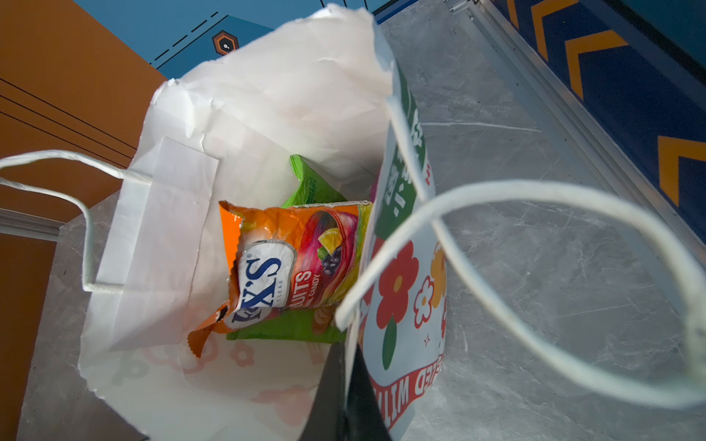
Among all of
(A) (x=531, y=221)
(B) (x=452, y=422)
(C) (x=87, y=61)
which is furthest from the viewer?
(C) (x=87, y=61)

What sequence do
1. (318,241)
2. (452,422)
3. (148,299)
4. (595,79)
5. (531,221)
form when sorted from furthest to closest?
(595,79)
(531,221)
(452,422)
(148,299)
(318,241)

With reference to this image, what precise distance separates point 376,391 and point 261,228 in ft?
0.327

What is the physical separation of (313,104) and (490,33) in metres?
0.408

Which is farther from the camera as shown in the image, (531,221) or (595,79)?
(595,79)

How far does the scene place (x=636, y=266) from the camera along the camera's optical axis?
25.2 centimetres

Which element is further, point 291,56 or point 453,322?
point 453,322

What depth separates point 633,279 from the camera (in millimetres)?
250

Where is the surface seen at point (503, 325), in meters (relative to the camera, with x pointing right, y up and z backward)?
(0.175, -0.115, -0.271)

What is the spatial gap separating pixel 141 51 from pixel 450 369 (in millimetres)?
662

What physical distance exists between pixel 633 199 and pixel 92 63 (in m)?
0.827

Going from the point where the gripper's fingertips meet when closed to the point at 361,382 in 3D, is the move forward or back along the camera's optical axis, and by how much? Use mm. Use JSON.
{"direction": "back", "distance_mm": 23}

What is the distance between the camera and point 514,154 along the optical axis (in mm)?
325

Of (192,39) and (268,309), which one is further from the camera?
(192,39)

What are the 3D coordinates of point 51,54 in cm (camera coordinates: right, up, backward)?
(-47.8, 24.2, -40.2)

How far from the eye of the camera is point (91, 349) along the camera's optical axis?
0.167 meters

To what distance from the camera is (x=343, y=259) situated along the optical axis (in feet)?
0.545

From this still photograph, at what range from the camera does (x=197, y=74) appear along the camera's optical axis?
165 millimetres

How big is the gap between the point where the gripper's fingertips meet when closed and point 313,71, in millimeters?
133

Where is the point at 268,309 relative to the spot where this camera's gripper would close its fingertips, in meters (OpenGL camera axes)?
(-0.049, -0.009, -0.069)

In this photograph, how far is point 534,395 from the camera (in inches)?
9.90

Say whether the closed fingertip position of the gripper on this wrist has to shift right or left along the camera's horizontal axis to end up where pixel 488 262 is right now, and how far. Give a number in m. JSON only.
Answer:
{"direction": "right", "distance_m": 0.176}

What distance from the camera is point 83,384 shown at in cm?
49.0

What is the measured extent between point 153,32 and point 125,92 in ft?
0.456

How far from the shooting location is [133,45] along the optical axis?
1.381 ft

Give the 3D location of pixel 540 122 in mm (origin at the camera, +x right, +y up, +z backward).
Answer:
(262, 113, -329)

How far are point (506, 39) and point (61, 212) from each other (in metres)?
1.142
